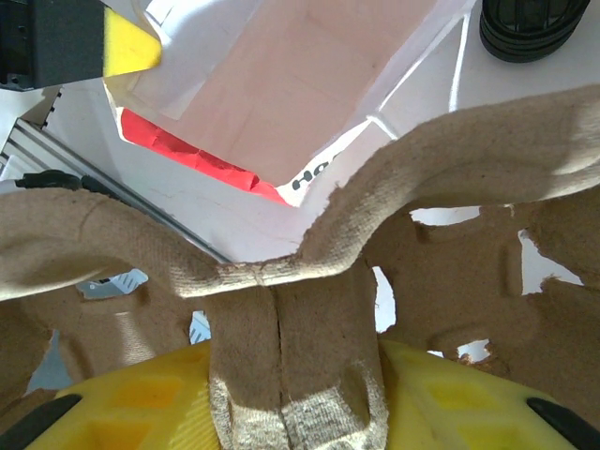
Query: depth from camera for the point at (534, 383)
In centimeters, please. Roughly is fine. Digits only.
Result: 9
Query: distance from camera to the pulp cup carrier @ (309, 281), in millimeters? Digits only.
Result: 69
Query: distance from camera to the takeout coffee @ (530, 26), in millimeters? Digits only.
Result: 353
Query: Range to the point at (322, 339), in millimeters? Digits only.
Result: 68
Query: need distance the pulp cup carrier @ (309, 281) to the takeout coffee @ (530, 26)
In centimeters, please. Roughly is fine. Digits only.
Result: 41
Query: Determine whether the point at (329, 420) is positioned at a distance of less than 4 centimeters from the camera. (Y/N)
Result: N
